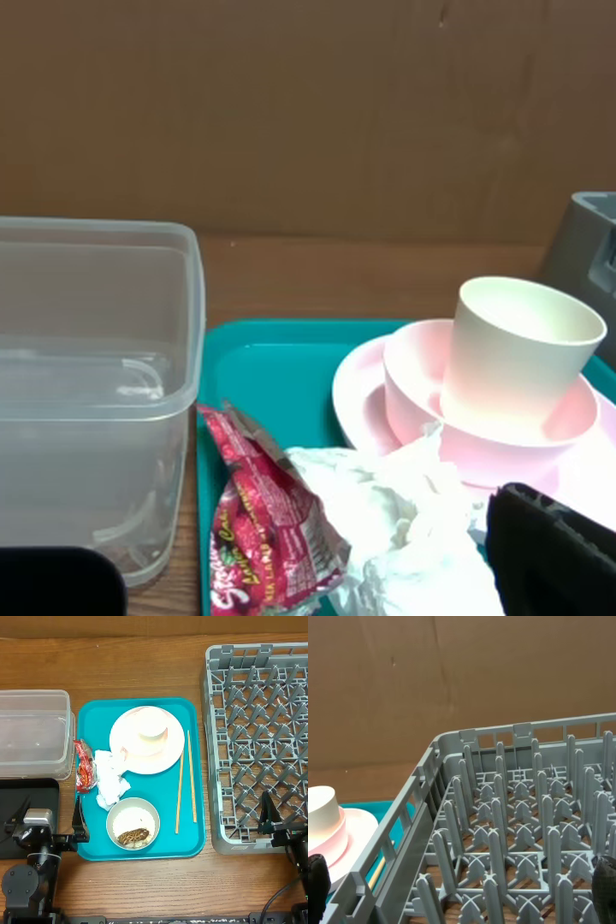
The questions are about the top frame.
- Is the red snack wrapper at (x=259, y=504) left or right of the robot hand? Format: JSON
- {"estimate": "right"}
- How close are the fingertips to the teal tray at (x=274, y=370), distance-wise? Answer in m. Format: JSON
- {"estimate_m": 0.309}
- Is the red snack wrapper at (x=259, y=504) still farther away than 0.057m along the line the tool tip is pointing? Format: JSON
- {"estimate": true}
